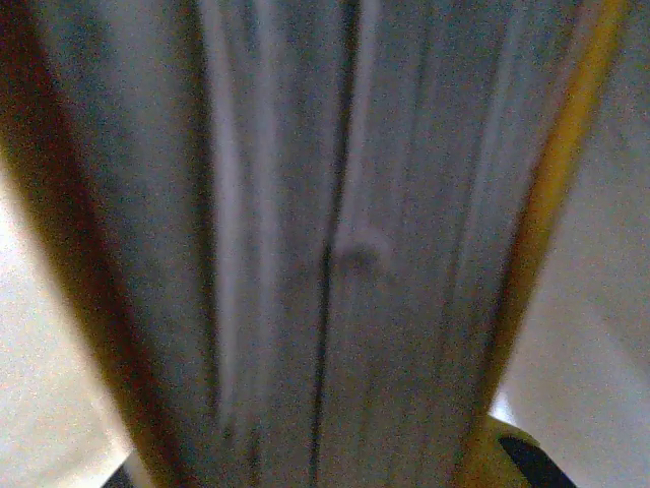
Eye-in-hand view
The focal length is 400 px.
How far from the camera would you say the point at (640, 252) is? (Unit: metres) 0.144 metres
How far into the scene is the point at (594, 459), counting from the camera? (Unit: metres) 0.174 metres
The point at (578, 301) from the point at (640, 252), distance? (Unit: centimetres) 3.6 centimetres
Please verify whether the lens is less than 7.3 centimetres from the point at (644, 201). no
